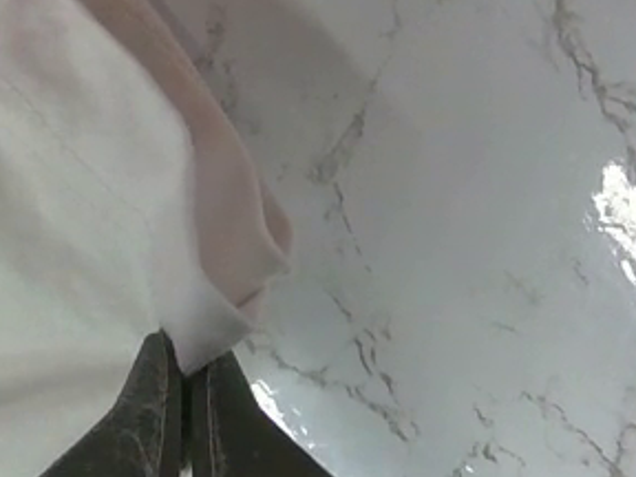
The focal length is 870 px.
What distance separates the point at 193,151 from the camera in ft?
0.50

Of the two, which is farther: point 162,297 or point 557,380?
point 557,380

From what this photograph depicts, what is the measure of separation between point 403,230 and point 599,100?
0.137 ft

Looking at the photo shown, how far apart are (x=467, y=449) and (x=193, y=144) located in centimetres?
8.0

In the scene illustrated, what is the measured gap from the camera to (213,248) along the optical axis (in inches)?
5.92

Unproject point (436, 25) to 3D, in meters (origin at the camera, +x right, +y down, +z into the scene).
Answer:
(0.021, -0.039, 0.163)

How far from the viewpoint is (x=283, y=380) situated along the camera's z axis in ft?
0.59

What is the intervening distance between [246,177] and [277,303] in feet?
0.10

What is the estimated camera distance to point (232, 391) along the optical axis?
0.375 feet

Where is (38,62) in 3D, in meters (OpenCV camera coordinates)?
(-0.053, -0.033, 0.158)

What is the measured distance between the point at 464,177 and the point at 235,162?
0.04 metres

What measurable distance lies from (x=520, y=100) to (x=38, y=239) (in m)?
0.10

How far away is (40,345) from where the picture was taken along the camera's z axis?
17.6 cm

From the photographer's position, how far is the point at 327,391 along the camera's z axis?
178 millimetres

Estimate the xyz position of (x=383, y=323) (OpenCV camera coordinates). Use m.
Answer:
(0.012, 0.017, 0.173)

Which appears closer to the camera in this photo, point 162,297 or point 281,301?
point 162,297

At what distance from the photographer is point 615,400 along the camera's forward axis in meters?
0.17

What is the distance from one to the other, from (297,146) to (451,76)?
32 mm

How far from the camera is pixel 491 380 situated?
0.560 feet

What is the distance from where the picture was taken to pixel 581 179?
16.2 cm
